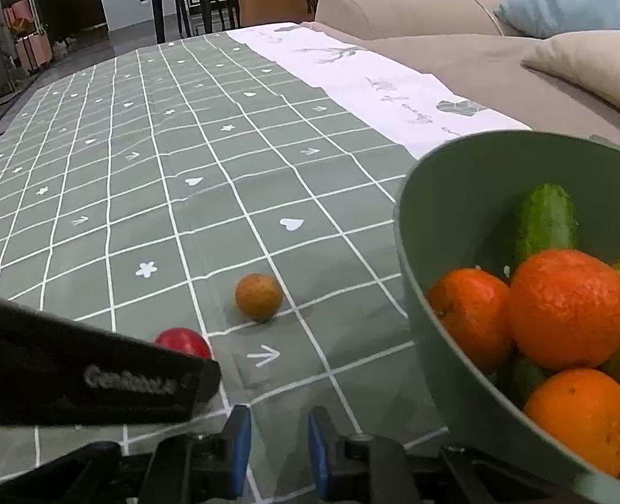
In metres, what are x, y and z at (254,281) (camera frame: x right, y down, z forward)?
(-0.027, 0.014, 0.211)

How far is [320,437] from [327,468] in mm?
15

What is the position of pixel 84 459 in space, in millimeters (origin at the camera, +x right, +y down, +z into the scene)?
(-46, 41, 73)

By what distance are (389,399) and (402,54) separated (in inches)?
23.31

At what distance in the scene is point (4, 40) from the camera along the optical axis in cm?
309.8

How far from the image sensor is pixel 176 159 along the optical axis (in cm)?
36.9

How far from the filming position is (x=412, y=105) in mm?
437

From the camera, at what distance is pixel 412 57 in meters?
0.605

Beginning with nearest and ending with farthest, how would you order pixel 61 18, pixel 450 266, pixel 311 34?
pixel 450 266
pixel 311 34
pixel 61 18

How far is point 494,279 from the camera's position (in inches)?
6.17

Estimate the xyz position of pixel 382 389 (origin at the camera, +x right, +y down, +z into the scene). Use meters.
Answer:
(0.032, 0.059, 0.181)

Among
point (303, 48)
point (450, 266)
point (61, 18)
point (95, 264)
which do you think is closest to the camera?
point (450, 266)

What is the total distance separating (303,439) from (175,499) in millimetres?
109

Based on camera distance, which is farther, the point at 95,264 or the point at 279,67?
the point at 279,67

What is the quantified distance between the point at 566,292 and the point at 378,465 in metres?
0.081

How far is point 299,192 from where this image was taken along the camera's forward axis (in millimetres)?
309

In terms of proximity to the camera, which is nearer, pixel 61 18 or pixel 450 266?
pixel 450 266

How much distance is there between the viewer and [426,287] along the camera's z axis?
0.567 feet

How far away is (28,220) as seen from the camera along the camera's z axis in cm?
32.4

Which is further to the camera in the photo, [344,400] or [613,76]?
[613,76]

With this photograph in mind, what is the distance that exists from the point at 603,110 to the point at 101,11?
5.371 metres

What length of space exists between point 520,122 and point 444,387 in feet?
1.242

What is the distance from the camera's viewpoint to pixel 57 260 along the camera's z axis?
0.272 metres
